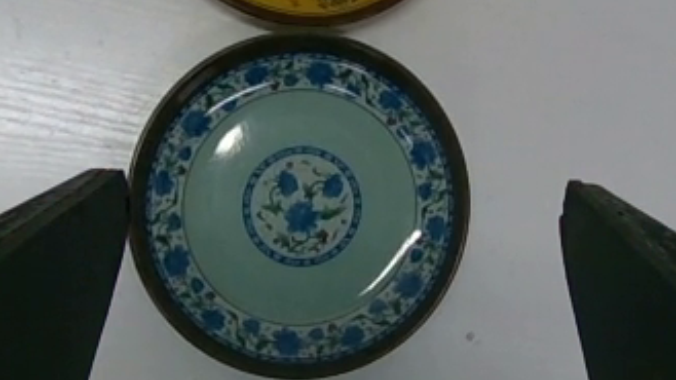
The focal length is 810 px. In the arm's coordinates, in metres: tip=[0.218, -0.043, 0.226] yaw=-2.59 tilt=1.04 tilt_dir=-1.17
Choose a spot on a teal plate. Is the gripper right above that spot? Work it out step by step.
Teal plate: pixel (301, 204)
Spot straight below the gripper: (242, 207)
Error right in the image ≈ 0.026 m
Error up in the image ≈ 0.002 m
Image right, in the arm's axes = (cos(yaw), sin(yaw)) = (cos(-2.59), sin(-2.59)) = (-0.852, -0.524)
Image up, in the arm's axes = (-sin(yaw), cos(yaw)) = (0.524, -0.852)
Move = error right × image right + error up × image up = 0.026 × (-0.852, -0.524) + 0.002 × (0.524, -0.852) = (-0.021, -0.015) m
Goal = tip + move = (0.218, -0.043) + (-0.021, -0.015) = (0.197, -0.058) m
Distance to move = √((-0.021)² + (-0.015)²) = 0.026 m
Lined up (within 0.02 m)? 0.026 ≥ 0.02, so no
